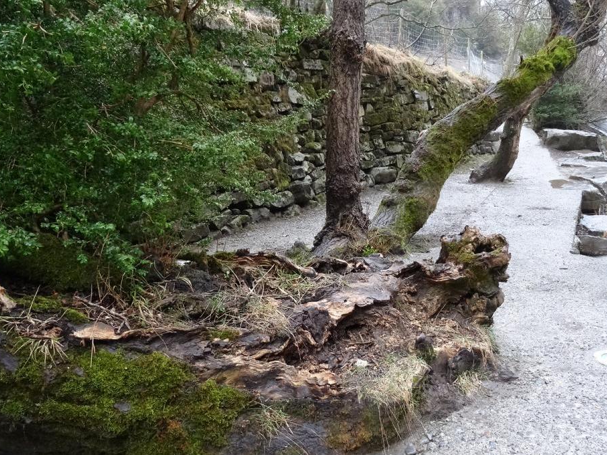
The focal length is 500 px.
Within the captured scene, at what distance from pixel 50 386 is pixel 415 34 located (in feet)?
52.6

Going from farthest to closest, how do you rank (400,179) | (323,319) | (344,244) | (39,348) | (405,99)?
1. (405,99)
2. (400,179)
3. (344,244)
4. (323,319)
5. (39,348)

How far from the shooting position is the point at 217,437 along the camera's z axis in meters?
1.98

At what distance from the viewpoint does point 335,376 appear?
2269mm

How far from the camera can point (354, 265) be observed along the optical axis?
318 cm

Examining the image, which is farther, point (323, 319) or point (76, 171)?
point (323, 319)

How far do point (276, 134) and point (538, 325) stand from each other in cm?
233

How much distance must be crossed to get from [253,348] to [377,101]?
7.81m

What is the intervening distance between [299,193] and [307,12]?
3.83 m

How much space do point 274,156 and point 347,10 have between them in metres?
2.87

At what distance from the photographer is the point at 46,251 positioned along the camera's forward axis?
2196mm

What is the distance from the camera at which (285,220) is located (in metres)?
7.19

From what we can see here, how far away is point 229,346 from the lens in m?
2.23

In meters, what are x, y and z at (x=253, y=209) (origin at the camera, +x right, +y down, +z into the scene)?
(-0.68, -0.25, 6.93)

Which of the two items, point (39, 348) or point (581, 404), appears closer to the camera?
point (39, 348)

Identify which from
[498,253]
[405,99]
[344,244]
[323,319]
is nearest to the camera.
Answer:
[323,319]

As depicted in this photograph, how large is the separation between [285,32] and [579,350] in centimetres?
273

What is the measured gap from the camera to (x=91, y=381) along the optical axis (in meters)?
1.92

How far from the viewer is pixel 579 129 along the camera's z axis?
1563cm

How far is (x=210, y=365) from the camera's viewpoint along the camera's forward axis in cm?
209

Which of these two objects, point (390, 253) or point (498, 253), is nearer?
point (498, 253)

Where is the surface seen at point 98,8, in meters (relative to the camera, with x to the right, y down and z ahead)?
(-0.91, -0.98, 2.30)

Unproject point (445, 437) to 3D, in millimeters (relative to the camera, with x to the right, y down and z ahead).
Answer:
(663, 979, 2305)
